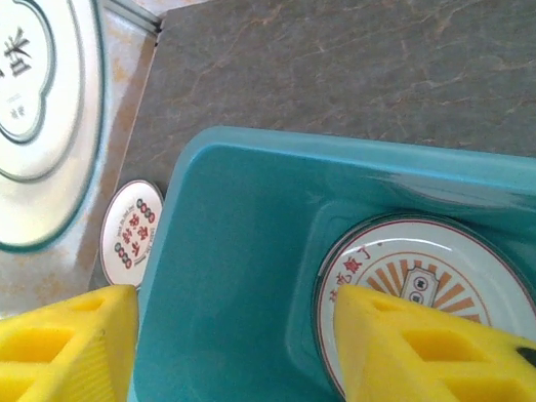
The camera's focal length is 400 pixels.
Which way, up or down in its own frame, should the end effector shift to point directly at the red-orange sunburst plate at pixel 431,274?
down
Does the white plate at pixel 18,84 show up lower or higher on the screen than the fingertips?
Higher.
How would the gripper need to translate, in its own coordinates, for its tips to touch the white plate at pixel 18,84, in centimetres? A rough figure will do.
10 left, then 2 up, then 11 forward
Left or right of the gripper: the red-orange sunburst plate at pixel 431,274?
right
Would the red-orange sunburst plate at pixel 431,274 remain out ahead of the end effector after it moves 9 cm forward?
Yes.
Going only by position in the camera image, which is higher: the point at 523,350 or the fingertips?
The fingertips.
